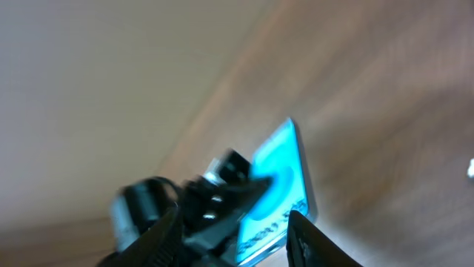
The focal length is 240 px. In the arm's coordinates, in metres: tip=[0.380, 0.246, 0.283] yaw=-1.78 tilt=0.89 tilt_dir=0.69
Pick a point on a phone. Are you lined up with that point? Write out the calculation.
Phone: pixel (254, 244)
Where the gripper would land if lowered vertically: (395, 174)
Error right in the image: about -0.046 m
Error up in the image: about -0.038 m
Image right, in the arm's axes = (cos(yaw), sin(yaw)) = (cos(-1.78), sin(-1.78)) = (-0.208, -0.978)
Image up, in the arm's axes = (-sin(yaw), cos(yaw)) = (0.978, -0.208)
Move = error right * image right + error up * image up = -0.046 * (-0.208, -0.978) + (-0.038) * (0.978, -0.208) = (-0.028, 0.053) m
Target = tip + move = (0.380, 0.246) + (-0.028, 0.053) = (0.352, 0.299) m
Length of the move = sqrt((-0.028)^2 + 0.053^2) = 0.060 m
Lined up (within 0.02 m)? 0.060 >= 0.02, so no
